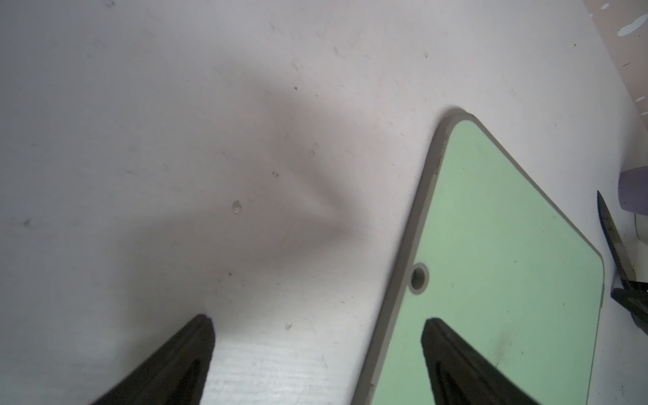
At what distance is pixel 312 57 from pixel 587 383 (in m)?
0.438

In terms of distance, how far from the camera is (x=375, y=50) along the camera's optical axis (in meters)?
0.132

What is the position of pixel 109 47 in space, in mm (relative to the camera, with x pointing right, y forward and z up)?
(-76, 81, 51)

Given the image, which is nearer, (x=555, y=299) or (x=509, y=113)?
(x=509, y=113)

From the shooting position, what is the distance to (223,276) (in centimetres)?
9.7

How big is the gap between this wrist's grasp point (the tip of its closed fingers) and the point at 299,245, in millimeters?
35

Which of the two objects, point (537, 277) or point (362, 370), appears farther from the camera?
point (537, 277)

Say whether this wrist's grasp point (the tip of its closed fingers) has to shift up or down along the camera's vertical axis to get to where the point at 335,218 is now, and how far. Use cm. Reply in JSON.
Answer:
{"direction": "up", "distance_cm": 4.1}

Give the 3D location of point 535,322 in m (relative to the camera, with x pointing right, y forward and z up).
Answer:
(0.197, 0.208, -0.106)

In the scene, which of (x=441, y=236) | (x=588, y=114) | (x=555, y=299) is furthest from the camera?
(x=588, y=114)

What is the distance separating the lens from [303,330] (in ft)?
0.371

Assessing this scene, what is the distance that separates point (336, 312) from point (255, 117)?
0.100 m

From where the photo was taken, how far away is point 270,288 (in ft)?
0.347

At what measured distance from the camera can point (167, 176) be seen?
88 millimetres

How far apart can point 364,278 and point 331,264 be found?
0.077ft

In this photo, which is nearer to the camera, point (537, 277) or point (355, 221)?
point (355, 221)

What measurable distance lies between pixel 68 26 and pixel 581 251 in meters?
0.434

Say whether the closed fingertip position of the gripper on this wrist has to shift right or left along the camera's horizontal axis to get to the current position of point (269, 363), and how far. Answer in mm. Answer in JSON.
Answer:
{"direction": "left", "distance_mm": 24}

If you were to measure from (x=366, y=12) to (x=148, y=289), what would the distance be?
0.544ft

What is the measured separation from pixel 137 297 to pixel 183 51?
0.091 meters

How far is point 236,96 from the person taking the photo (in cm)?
9.9

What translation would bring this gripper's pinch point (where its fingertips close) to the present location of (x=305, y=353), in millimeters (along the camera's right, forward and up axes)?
(-8, 19, -22)

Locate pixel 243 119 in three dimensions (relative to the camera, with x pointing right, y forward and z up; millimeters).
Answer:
(-34, 100, 33)

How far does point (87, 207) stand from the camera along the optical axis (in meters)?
0.078

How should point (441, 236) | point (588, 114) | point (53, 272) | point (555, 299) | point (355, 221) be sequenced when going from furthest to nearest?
1. point (588, 114)
2. point (555, 299)
3. point (441, 236)
4. point (355, 221)
5. point (53, 272)

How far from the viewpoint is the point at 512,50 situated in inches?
7.83

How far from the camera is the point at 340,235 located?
0.122 meters
